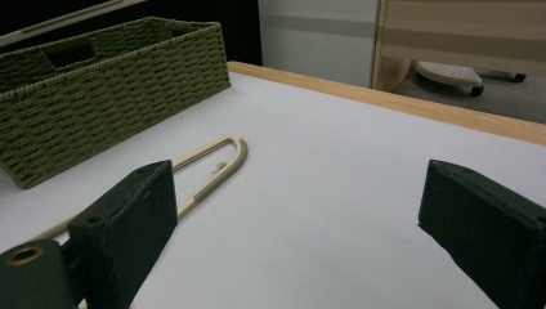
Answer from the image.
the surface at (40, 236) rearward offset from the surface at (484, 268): 21.8 cm
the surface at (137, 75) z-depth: 42.4 cm
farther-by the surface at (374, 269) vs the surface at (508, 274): 16.4 cm
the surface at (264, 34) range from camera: 175.0 cm
